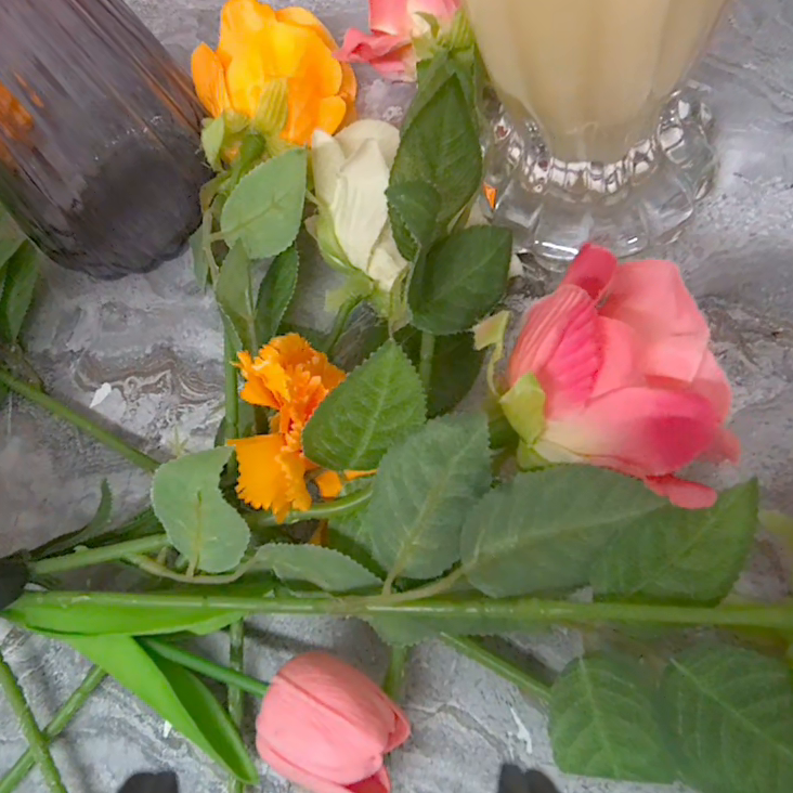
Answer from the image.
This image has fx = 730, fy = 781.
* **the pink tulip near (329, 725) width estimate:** 0.041 metres.
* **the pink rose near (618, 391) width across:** 0.057 metres.
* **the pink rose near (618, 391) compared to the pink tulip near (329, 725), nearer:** The pink rose.
